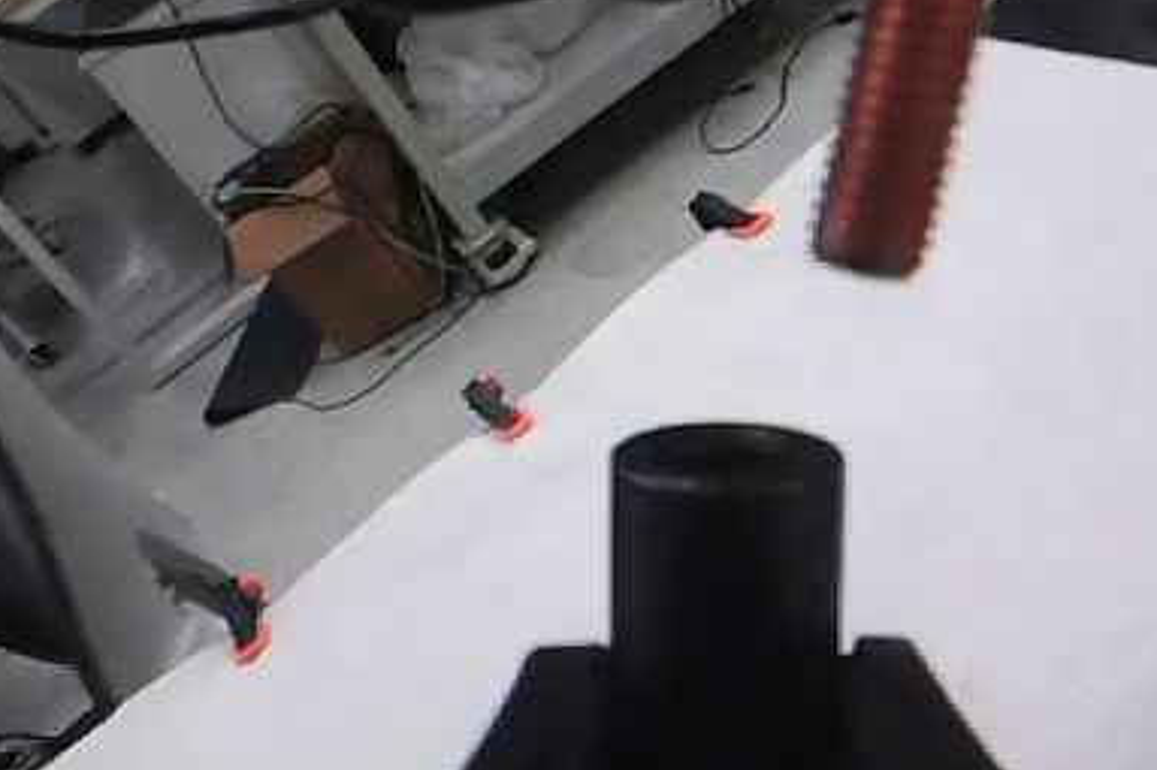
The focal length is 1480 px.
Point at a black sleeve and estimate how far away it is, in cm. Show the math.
Pixel: (726, 605)
Opposite edges: (612, 671), (838, 677)
Span in pixels = √((838 − 612)² + (677 − 671)²) = 226 px
Physical span ≈ 1.7 cm
Distance = focal length × physical span ÷ span in pixels = 1480 × 1.7 ÷ 226 = 11.1 cm
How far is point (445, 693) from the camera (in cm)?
59.6
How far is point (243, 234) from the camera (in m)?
2.590
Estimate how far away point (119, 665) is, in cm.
94.3
